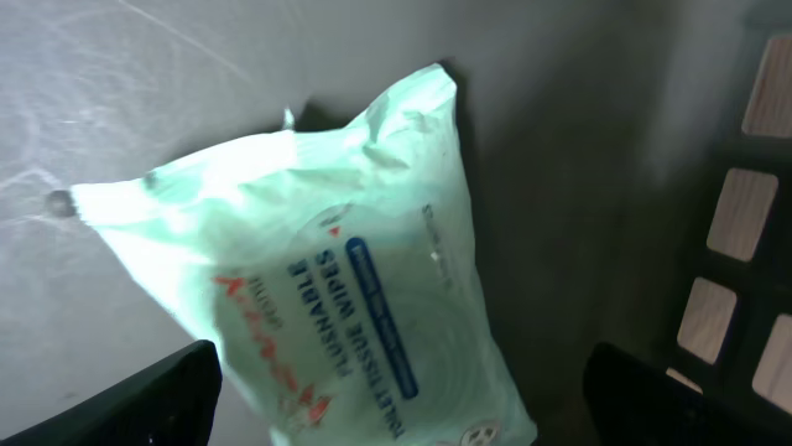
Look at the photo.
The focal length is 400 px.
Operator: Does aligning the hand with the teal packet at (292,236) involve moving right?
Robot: no
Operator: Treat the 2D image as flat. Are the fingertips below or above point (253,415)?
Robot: above
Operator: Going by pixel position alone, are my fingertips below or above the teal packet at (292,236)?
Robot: below
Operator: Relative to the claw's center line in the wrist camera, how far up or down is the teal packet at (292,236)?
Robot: up by 2.9 cm
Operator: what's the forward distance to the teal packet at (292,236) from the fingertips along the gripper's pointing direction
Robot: ~1.0 cm
